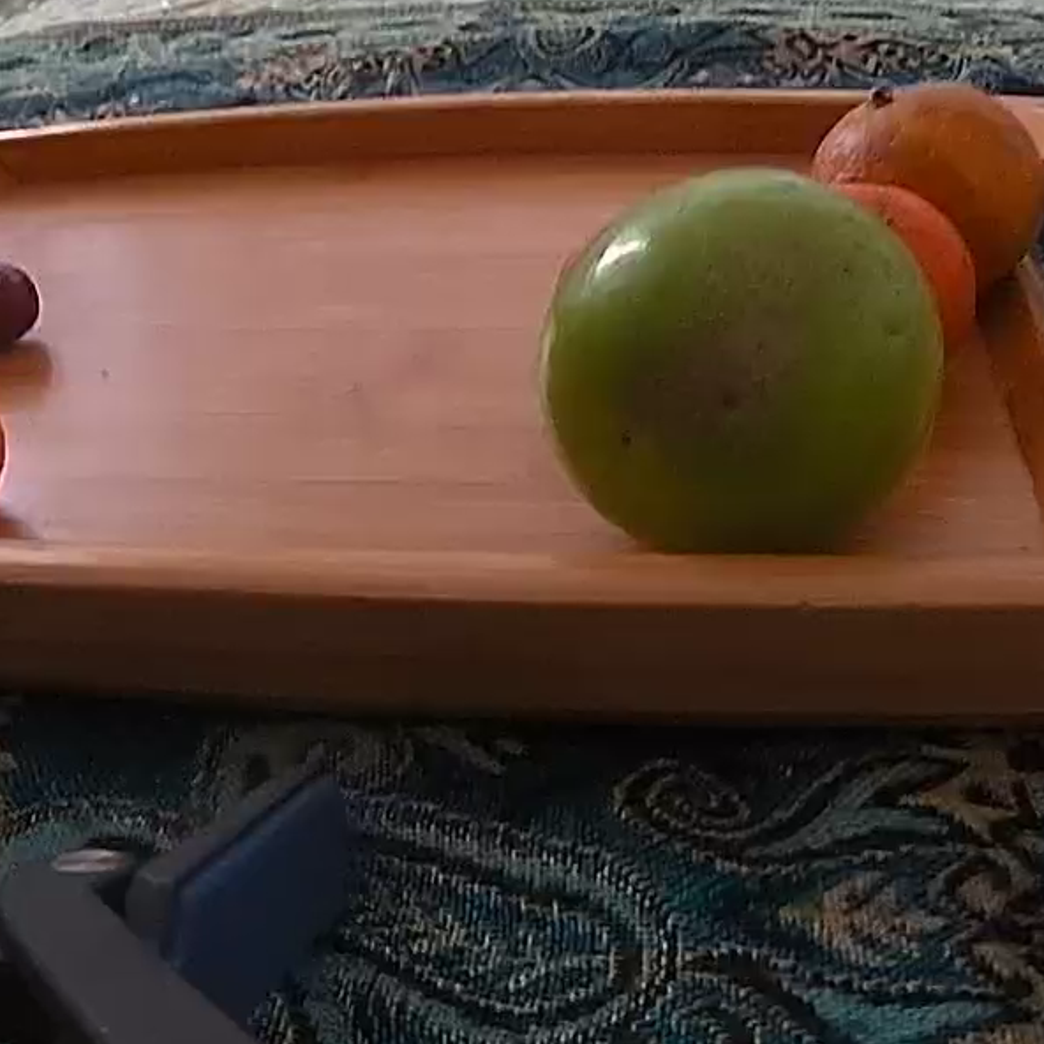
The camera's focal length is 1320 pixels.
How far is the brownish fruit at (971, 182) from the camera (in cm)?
27.1
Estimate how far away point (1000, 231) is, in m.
0.260
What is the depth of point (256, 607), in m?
0.170
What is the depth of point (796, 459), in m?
0.173
